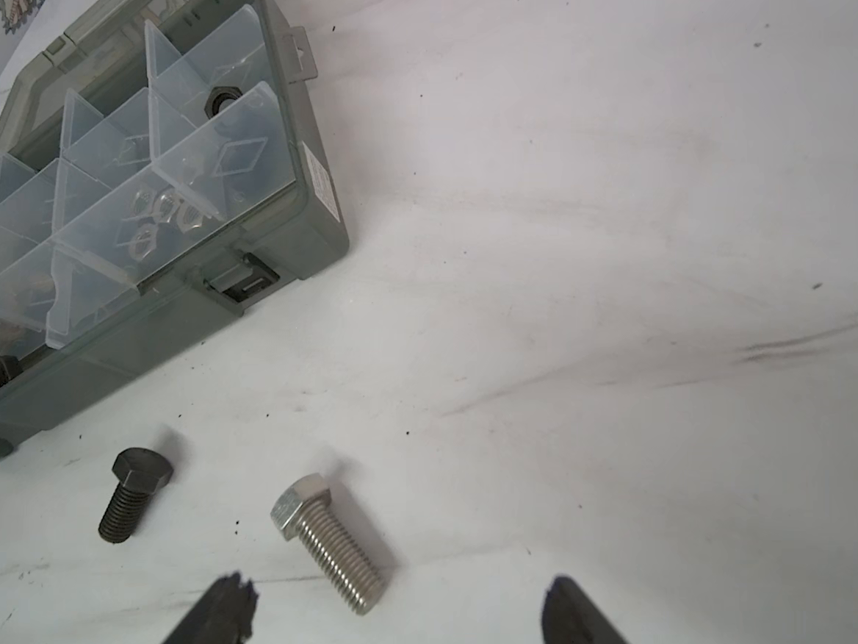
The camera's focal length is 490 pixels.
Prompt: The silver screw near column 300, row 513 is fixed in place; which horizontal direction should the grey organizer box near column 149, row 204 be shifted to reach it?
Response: Right.

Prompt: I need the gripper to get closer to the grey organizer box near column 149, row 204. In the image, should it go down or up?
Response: Up.

